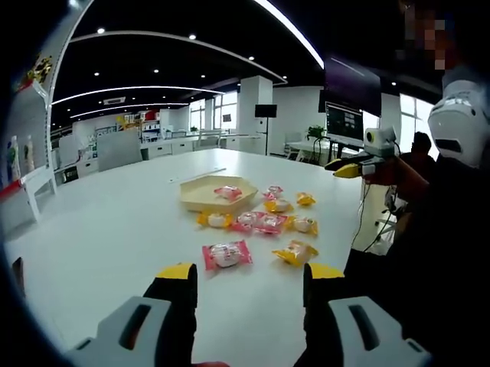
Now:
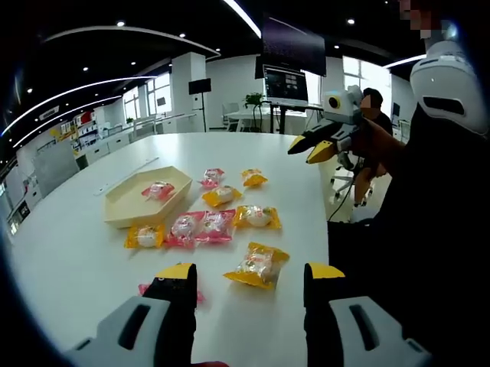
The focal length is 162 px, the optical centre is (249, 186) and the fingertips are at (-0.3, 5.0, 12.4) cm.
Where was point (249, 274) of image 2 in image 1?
[289, 254]
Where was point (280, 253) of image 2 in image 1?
[312, 249]
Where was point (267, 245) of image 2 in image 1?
[304, 243]
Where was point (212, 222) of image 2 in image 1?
[269, 219]
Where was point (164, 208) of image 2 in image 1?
[234, 203]
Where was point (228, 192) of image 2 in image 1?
[284, 204]
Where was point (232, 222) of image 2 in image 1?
[283, 223]
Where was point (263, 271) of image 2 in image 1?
[298, 254]
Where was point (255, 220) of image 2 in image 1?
[300, 226]
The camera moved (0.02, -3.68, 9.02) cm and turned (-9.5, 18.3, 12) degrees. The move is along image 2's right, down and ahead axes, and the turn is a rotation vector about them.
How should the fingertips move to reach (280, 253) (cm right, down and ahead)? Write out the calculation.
Match in image 1: (312, 249)
Lens distortion: large, but it mostly cancels out here
With the camera's turn undone = (312, 249) rotated by (9.5, -18.3, -12) degrees = (264, 209)
Parallax in y = 209 - 253 = -44 px
Pixels from centre = 209 - 186 = 23 px
Depth = (focal length * move down - pixels from centre * move ahead) / parallax = (162 * (-3.68) - 23 * 9.02) / (-44) = (-596.16 - 207.46) / (-44) = -803.62 / (-44) = 18.3 cm
Right of the camera ≈ 3.8 cm
Down from the camera ≈ 8.1 cm
From the fingertips = (right, down, depth) - fingertips = (3.8, 8.1, 18.3) - (-0.3, 5.0, 12.4) = (4.1, 3.1, 5.9) cm
Is that point where the fingertips would close? no
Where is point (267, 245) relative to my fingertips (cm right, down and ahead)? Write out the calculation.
Match in image 1: (304, 243)
Lens distortion: small
With the camera's turn undone = (304, 243) rotated by (9.5, -18.3, -12) degrees = (256, 206)
Parallax in y = 206 - 245 = -39 px
Pixels from centre = 206 - 186 = 20 px
Depth = (focal length * move down - pixels from centre * move ahead) / parallax = (162 * (-3.68) - 20 * 9.02) / (-39) = (-596.16 - 180.4) / (-39) = -776.56 / (-39) = 19.9 cm
Right of the camera ≈ 2.3 cm
Down from the camera ≈ 7.7 cm
From the fingertips = (right, down, depth) - fingertips = (2.3, 7.7, 19.9) - (-0.3, 5.0, 12.4) = (2.6, 2.7, 7.5) cm
Is that point where the fingertips would close? no
